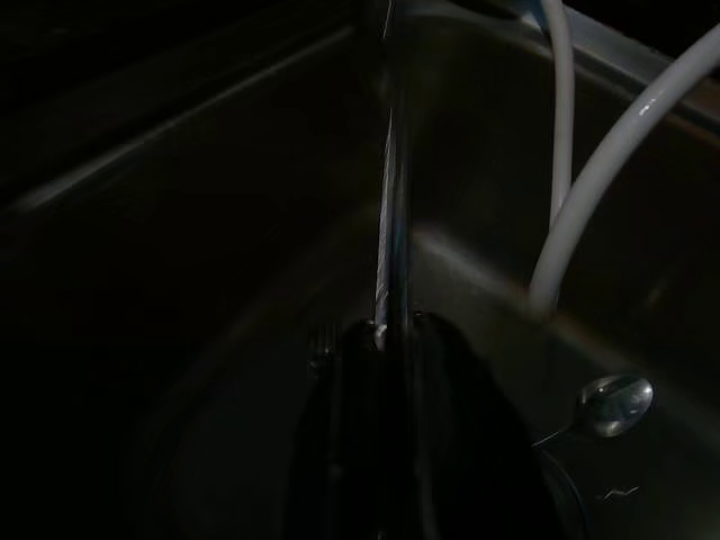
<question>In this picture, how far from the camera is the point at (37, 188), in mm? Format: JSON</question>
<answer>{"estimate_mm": 159}</answer>
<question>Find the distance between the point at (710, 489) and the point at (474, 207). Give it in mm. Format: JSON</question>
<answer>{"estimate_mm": 259}</answer>
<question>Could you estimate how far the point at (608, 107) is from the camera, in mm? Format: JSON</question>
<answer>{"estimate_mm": 264}</answer>
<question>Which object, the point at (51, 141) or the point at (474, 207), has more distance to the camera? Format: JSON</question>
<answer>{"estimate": "point at (474, 207)"}</answer>
